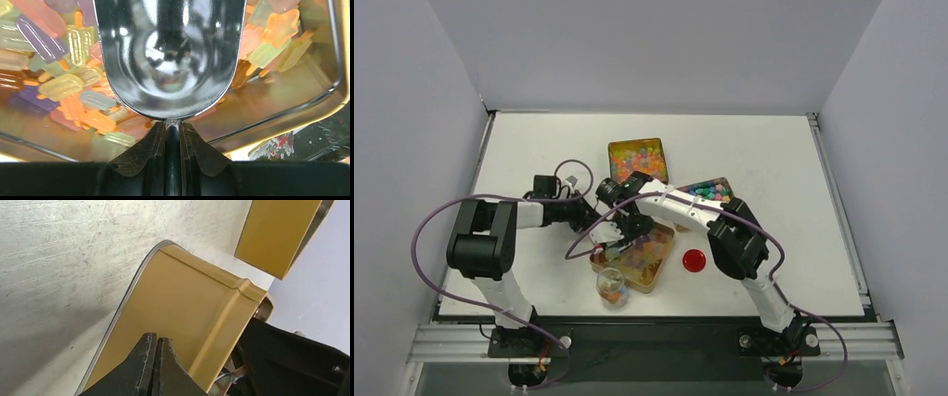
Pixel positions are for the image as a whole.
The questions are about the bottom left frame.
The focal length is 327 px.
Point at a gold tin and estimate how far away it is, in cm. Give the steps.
Position in the image: (195, 311)
Edge pixels: (120, 312), (224, 363)
Span in the image = √((224 − 120)² + (363 − 312)²) = 116 px
Actual span ≈ 5.6 cm
Depth = focal length × actual span / span in the image = 327 × 5.6 / 116 = 15.8 cm
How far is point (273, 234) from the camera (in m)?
0.272
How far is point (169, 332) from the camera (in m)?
0.148
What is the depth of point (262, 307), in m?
0.294
